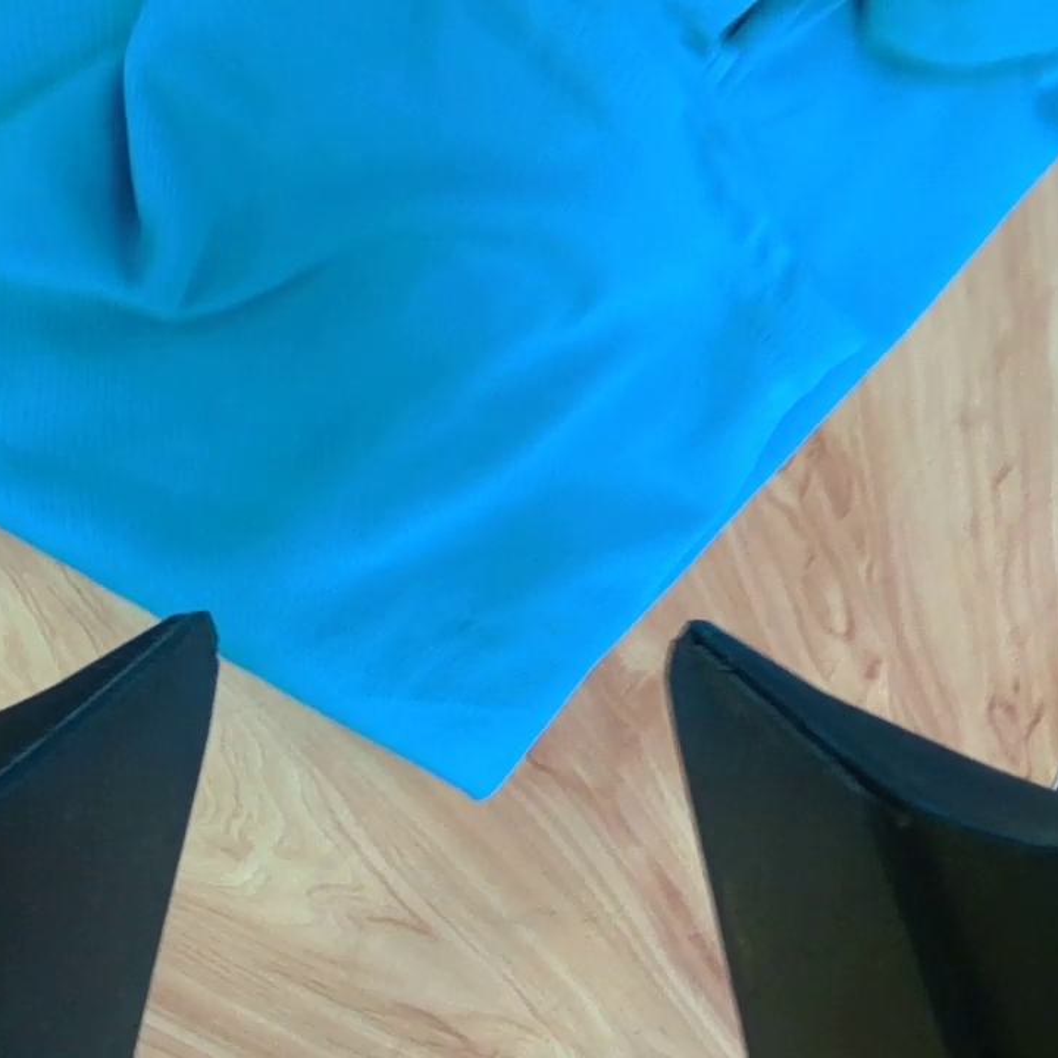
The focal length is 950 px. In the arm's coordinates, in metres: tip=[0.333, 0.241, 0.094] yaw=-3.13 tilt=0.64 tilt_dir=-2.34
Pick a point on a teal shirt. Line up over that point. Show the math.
Teal shirt: at (398, 331)
Going straight down, the gripper lands at: (286, 475)
Error right in the image ≈ 0.027 m
Error up in the image ≈ 0.030 m
Image right, in the arm's axes = (cos(yaw), sin(yaw)) = (cos(-3.13), sin(-3.13)) = (-1.000, -0.012)
Image up, in the arm's axes = (-sin(yaw), cos(yaw)) = (0.012, -1.000)
Move = error right · image right + error up · image up = 0.027 · (-1.000, -0.012) + 0.030 · (0.012, -1.000) = (-0.027, -0.030) m
Target = tip + move = (0.333, 0.241) + (-0.027, -0.030) = (0.306, 0.211) m
Distance to move = √((-0.027)² + (-0.030)²) = 0.040 m
Lined up before the move (within 0.02 m)? 0.040 ≥ 0.02, so no
